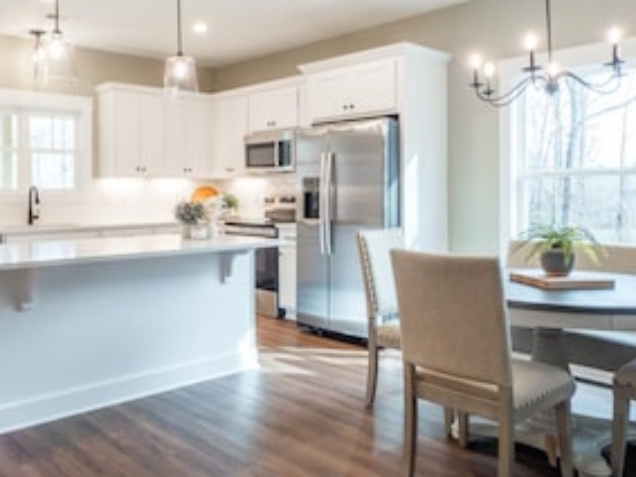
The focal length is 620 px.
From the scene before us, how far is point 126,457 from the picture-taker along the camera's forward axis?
2833mm

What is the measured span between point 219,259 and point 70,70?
1501mm

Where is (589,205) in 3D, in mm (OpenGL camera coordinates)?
(1865, 250, -4731)

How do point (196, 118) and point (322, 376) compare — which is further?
point (196, 118)

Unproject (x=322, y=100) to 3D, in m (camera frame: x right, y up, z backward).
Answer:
(0.00, 1.24, -5.53)

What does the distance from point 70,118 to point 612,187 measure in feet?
15.8

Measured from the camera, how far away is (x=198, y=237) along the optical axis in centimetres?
392

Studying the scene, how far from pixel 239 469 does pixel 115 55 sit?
4.93 m

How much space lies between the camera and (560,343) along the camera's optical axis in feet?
10.7

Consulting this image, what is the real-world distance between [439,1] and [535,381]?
3484mm

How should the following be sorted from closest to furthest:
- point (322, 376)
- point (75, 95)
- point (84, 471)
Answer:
1. point (84, 471)
2. point (322, 376)
3. point (75, 95)

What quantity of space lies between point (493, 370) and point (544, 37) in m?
3.14

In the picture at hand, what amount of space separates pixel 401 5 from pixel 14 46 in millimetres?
3563

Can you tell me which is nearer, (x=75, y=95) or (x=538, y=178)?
(x=538, y=178)

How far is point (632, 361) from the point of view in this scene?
3.10m

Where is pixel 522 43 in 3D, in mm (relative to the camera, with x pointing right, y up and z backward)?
(1477, 1465, -4847)

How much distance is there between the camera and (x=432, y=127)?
5.21 meters

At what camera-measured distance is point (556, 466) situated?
302cm

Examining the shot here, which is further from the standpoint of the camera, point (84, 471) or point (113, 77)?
point (113, 77)

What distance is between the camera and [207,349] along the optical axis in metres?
4.04

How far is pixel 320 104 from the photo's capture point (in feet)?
18.2

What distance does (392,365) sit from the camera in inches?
178

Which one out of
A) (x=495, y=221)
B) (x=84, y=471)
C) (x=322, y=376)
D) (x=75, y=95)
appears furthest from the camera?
(x=75, y=95)
